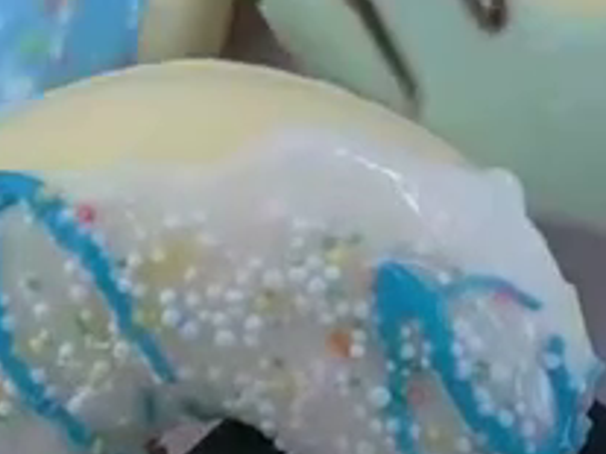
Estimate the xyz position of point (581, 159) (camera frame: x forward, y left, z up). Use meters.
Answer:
(0.100, -0.029, 0.007)

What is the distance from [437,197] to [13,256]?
3.8 cm

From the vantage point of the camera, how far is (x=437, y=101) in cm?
10.2

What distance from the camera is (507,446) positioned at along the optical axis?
0.261ft

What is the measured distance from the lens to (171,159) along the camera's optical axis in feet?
0.275

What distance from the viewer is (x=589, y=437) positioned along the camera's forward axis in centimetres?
8.9

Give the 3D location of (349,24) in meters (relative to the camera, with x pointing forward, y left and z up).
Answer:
(0.103, -0.005, 0.022)

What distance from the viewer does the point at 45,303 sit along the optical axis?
0.085 metres

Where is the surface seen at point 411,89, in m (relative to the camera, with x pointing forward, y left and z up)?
(0.102, -0.012, 0.015)

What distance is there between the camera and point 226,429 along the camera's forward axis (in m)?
0.093

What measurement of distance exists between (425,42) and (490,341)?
0.036m

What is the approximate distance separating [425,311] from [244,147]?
0.069 feet

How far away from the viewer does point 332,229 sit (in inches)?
3.16

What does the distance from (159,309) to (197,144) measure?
0.048 feet

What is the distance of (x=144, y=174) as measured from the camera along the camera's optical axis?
8.3 centimetres

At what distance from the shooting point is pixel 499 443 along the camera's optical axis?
0.080m

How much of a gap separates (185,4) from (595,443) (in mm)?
62
